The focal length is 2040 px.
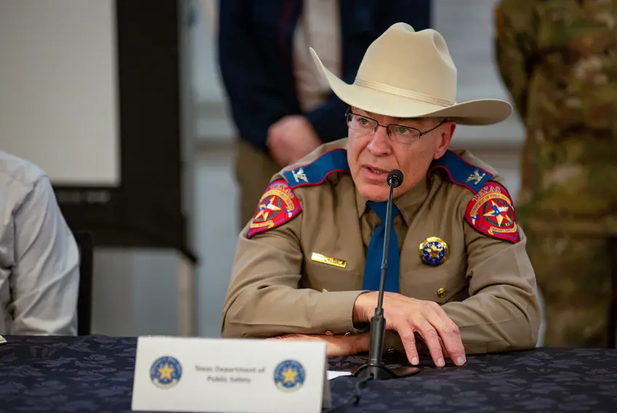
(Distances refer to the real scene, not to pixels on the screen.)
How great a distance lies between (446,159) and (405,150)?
34cm

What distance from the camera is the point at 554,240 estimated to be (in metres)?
7.54

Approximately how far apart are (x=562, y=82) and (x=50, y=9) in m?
2.34

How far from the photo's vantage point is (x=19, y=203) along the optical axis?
210 inches

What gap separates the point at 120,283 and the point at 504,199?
5.36m

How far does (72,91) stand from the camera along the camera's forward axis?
8500mm

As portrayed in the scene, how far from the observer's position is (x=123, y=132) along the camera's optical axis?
8352 mm

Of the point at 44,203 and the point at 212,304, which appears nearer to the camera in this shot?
the point at 44,203

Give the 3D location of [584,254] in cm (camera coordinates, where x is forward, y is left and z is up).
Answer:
(746, -101, -18)

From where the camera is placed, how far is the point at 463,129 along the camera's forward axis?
10187mm

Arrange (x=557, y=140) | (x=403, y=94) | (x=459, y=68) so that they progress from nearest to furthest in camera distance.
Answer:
1. (x=403, y=94)
2. (x=557, y=140)
3. (x=459, y=68)

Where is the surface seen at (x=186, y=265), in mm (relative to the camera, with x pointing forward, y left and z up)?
(8484, 509, -246)

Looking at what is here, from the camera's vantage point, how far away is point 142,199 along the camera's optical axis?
27.3ft

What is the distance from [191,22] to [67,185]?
2.82 ft

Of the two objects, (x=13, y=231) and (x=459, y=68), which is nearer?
(x=13, y=231)

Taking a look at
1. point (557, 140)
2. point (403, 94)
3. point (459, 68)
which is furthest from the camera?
point (459, 68)

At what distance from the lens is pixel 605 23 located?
7109 mm

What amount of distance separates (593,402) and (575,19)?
12.4 feet

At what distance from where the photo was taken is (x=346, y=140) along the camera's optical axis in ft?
17.4

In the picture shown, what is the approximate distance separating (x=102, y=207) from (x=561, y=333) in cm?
206

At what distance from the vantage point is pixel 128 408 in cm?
342

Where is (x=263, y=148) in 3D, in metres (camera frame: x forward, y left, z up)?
(7.54, 0.17, 0.21)

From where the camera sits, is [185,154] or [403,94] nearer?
[403,94]
